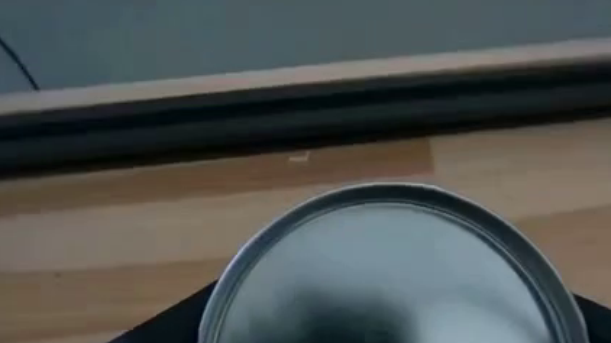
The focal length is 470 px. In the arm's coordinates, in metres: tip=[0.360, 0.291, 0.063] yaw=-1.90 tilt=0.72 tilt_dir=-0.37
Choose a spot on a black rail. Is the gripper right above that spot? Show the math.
Black rail: pixel (314, 104)
Going straight down, the gripper lands at: (388, 306)
Gap right in the picture ≈ -0.021 m
Gap up in the picture ≈ 0.093 m
Picture right, in the arm's axes = (cos(yaw), sin(yaw)) = (cos(-1.90), sin(-1.90)) = (-0.323, -0.946)
Picture up, in the arm's axes = (-sin(yaw), cos(yaw)) = (0.946, -0.323)
Move = gap right × picture right + gap up × picture up = -0.021 × (-0.323, -0.946) + 0.093 × (0.946, -0.323) = (0.095, -0.010) m
New position = tip + move = (0.360, 0.291) + (0.095, -0.010) = (0.455, 0.281) m
Length of the move = √(0.095² + (-0.010)²) = 0.096 m
Lined up (within 0.02 m)? 0.096 ≥ 0.02, so no
